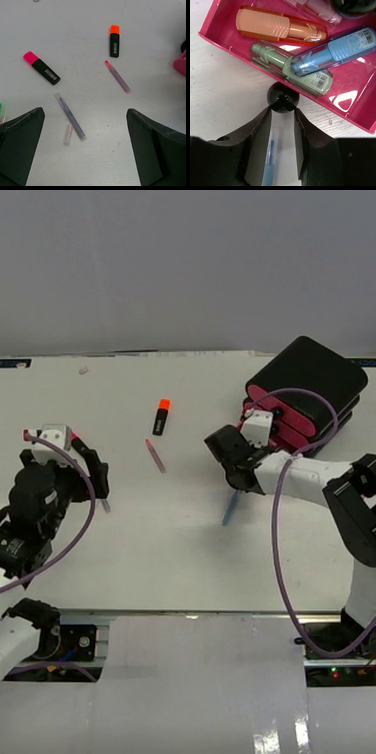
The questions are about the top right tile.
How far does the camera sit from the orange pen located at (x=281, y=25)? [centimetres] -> 13.9 centimetres
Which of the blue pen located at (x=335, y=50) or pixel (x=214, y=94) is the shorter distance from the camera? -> The blue pen located at (x=335, y=50)
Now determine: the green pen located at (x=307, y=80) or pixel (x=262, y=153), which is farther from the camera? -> The green pen located at (x=307, y=80)
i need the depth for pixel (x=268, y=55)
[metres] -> 0.142 metres
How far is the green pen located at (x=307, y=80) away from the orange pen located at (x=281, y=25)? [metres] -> 0.055 metres
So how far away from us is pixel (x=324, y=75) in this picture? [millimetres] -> 138 millimetres
